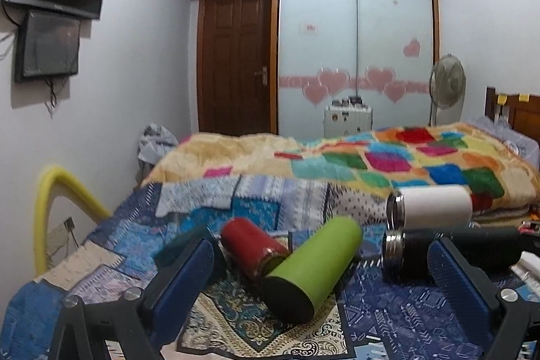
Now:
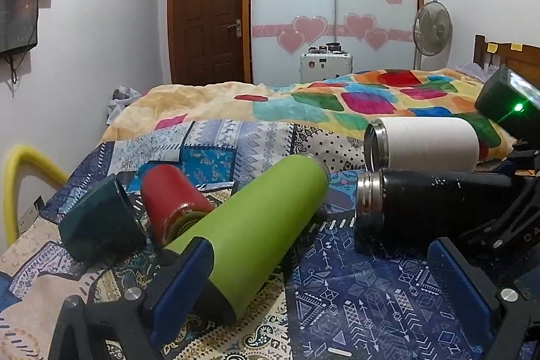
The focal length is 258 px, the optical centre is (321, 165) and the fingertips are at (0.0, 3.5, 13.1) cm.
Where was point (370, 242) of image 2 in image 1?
[391, 275]
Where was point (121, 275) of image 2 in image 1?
[214, 296]
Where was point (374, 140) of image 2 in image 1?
[394, 205]
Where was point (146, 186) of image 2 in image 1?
[230, 234]
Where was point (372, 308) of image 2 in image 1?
[392, 314]
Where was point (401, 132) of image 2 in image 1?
[414, 200]
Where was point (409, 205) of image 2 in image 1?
[419, 250]
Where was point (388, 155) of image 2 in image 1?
[404, 216]
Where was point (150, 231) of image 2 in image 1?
[237, 267]
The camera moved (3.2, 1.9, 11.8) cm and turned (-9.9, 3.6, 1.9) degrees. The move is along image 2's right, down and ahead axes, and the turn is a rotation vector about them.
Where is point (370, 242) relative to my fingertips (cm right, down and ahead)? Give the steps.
Same point in image 1: (391, 275)
Lens distortion: too large to triangulate
Estimated depth ≈ 22.1 cm
Right of the camera ≈ 4.5 cm
Down from the camera ≈ 6.9 cm
From the fingertips = (right, down, depth) − fingertips = (4.5, 6.9, 22.1) − (0.0, 3.5, 13.1) = (4.5, 3.4, 9.0) cm
Would the fingertips close on that exact spot? no
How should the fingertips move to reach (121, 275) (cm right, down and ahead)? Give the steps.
Same point in image 1: (214, 296)
Lens distortion: too large to triangulate
Estimated depth ≈ 15.9 cm
Right of the camera ≈ -17.4 cm
Down from the camera ≈ 9.6 cm
From the fingertips = (right, down, depth) − fingertips = (-17.4, 9.6, 15.9) − (0.0, 3.5, 13.1) = (-17.4, 6.1, 2.8) cm
Would the fingertips close on that exact spot? no
